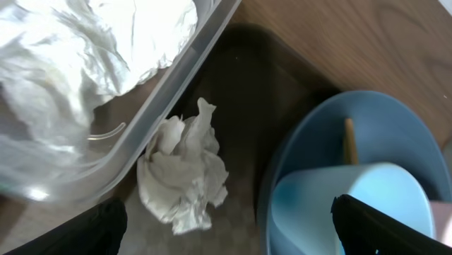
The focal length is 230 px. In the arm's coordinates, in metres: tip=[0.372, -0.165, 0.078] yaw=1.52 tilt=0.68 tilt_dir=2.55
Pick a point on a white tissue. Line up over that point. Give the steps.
White tissue: pixel (181, 170)
Spot straight below the gripper: (197, 192)
Offset right in the picture ≈ -0.008 m
Offset up in the picture ≈ 0.013 m
Picture right, in the arm's axes = (cos(yaw), sin(yaw)) = (cos(1.52), sin(1.52)) = (0.051, 0.999)
Picture up, in the arm's axes = (-sin(yaw), cos(yaw)) = (-0.999, 0.051)
Move = offset right × picture right + offset up × picture up = -0.008 × (0.051, 0.999) + 0.013 × (-0.999, 0.051) = (-0.013, -0.007) m
Target = tip + move = (0.372, -0.165) + (-0.013, -0.007) = (0.359, -0.172) m
Distance to move = √((-0.013)² + (-0.007)²) = 0.015 m
Lined up to begin with (within 0.02 m)? 0.015 < 0.02, so yes
